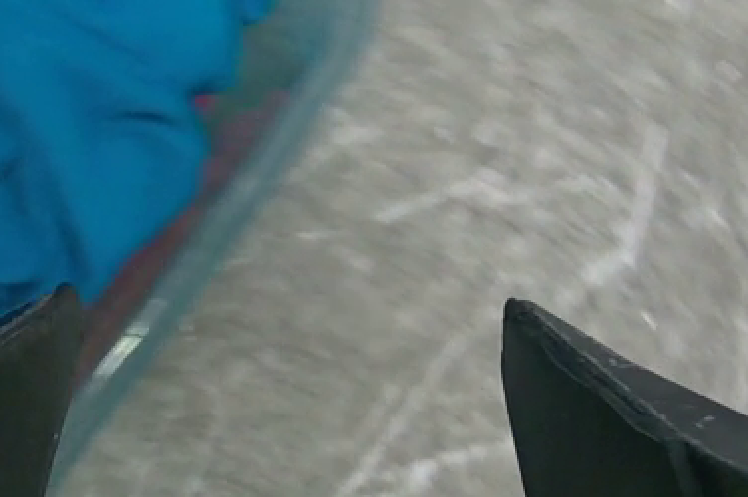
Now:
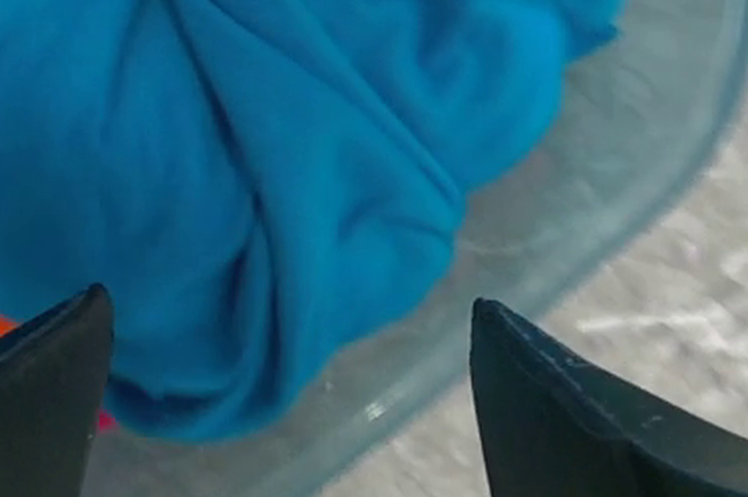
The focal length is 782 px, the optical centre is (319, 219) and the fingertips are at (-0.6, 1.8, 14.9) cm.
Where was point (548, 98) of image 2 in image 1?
[214, 7]
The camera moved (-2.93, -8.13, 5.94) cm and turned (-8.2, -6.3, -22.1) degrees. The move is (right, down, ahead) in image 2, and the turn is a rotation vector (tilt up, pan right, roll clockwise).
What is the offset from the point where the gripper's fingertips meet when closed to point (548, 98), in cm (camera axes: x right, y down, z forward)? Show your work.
In image 1: (214, 7)
Lens distortion: small
Corrected for the turn = (214, 7) rotated by (8.2, 6.3, 22.1) degrees = (409, -124)
Disparity in y = -124 - 98 = -222 px
Pixels from centre = -124 - 219 = -343 px
Depth = (focal length * move down - pixels from centre * move ahead) / disparity = (782 * (-8.13) - (-343) * 5.94) / (-222) = (-6357.66 - (-2037.42)) / (-222) = -4320.24 / (-222) = 19.5 cm
Right of the camera = (x - centre x) * depth / focal length = (548 - 319) * 19.5 / 782 = 5.7 cm
Down from the camera = (y - centre y) * depth / focal length = (98 - 219) * 19.5 / 782 = -3.0 cm
From the fingertips = (right, down, depth) - fingertips = (5.7, -3.0, 19.5) - (-0.6, 1.8, 14.9) = (6.3, -4.8, 4.6) cm
Between the fingers? no
